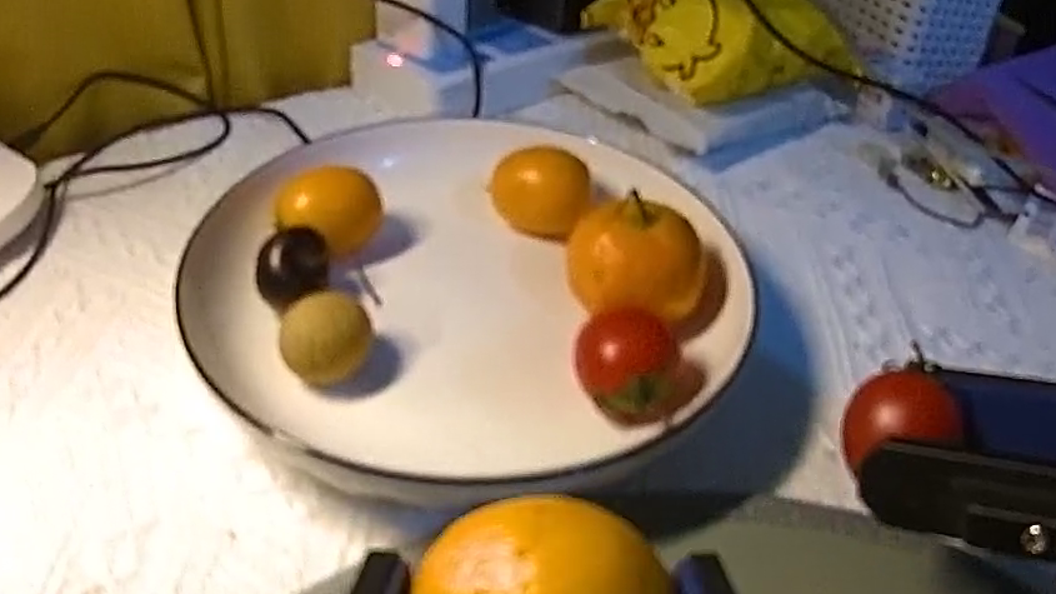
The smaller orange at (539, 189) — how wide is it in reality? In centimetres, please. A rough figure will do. About 4 cm.
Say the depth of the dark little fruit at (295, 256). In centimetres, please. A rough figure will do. About 22 cm.
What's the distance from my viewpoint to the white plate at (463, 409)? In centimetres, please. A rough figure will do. About 21 cm.
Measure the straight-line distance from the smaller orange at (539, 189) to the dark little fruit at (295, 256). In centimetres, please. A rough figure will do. About 9 cm.
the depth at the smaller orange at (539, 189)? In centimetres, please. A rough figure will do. About 26 cm.
